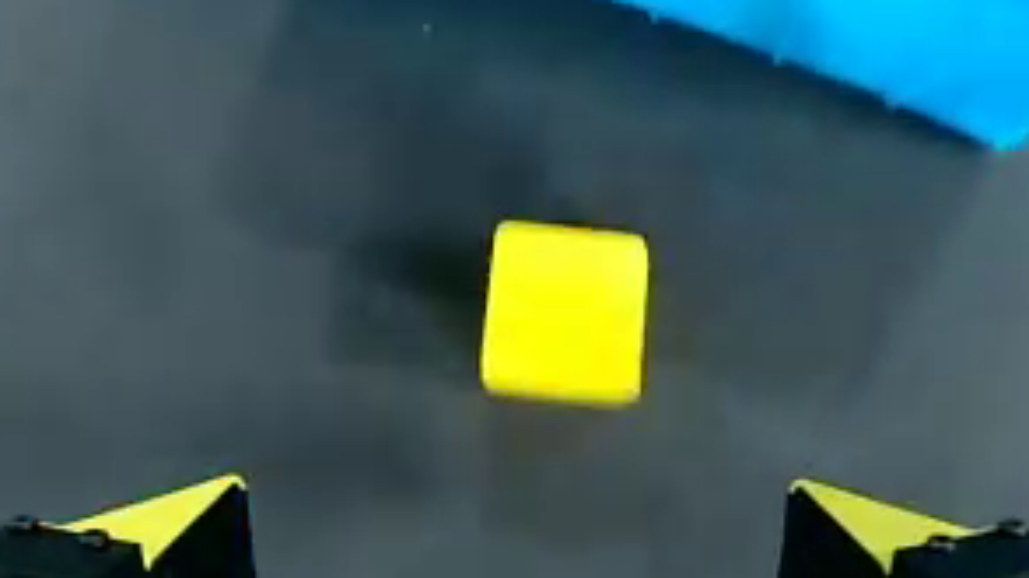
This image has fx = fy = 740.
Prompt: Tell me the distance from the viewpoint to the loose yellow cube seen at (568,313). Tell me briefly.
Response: The loose yellow cube seen at (568,313) sits 14.0 centimeters from the camera.

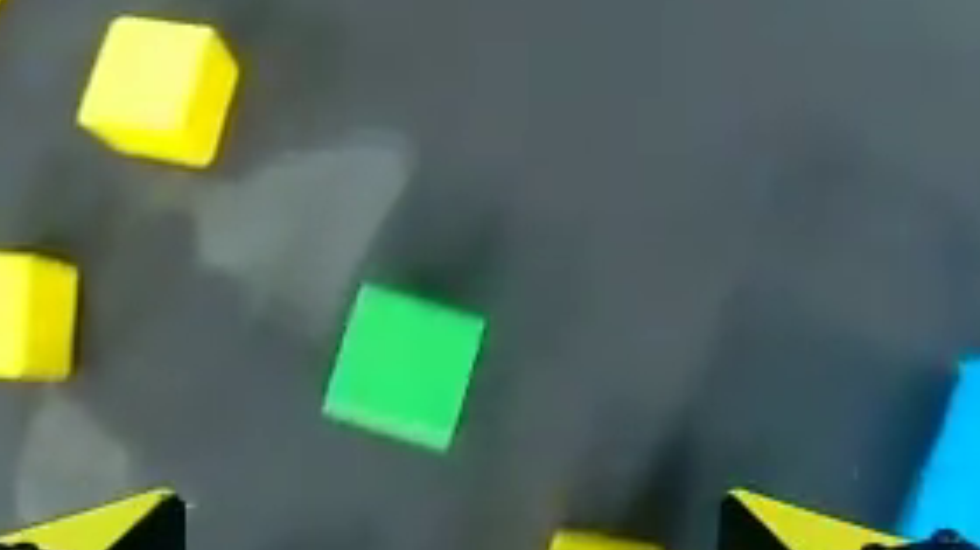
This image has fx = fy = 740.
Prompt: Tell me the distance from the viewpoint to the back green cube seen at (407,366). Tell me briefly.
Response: The back green cube seen at (407,366) sits 16.1 centimeters from the camera.

